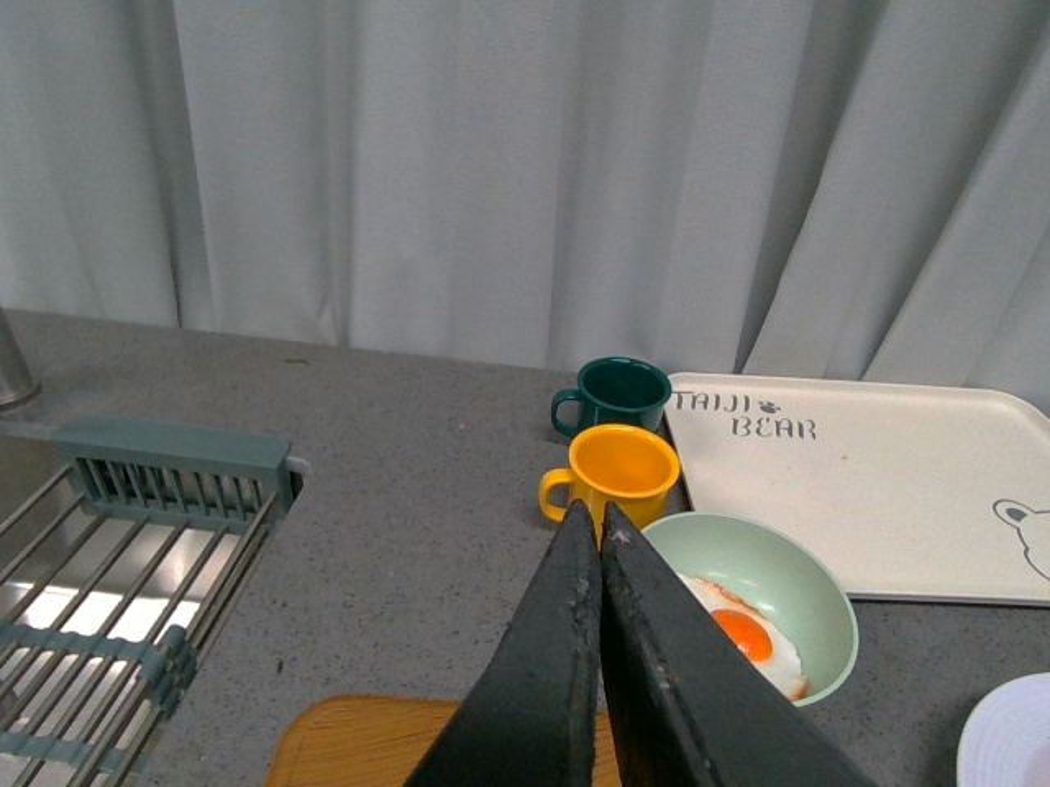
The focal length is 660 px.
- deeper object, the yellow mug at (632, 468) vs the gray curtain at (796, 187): the gray curtain
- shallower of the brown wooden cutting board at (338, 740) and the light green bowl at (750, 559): the brown wooden cutting board
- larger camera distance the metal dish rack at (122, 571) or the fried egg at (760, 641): the metal dish rack
